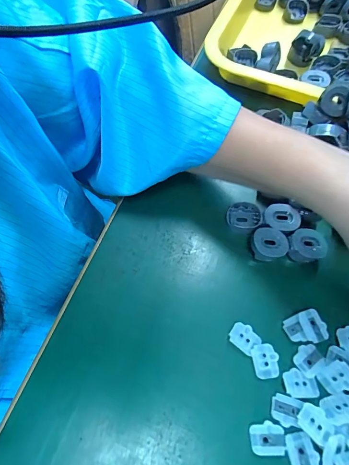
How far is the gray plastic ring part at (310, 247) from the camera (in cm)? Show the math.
Edge pixels: (289, 244), (327, 245)
True size ≈ 3.2 cm
Size in pixels = sqrt((327 - 289)^2 + (245 - 244)^2) = 38 px
Focal length ≈ 320 px
Depth = focal length * true size / size in pixels = 320 * 3.2 / 38 = 26.9 cm
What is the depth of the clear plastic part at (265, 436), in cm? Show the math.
Edge pixels: (249, 438), (285, 438)
True size ≈ 2.3 cm
Size in pixels = 285 - 249 = 36 px
Depth = focal length * true size / size in pixels = 320 * 2.3 / 36 = 20.4 cm
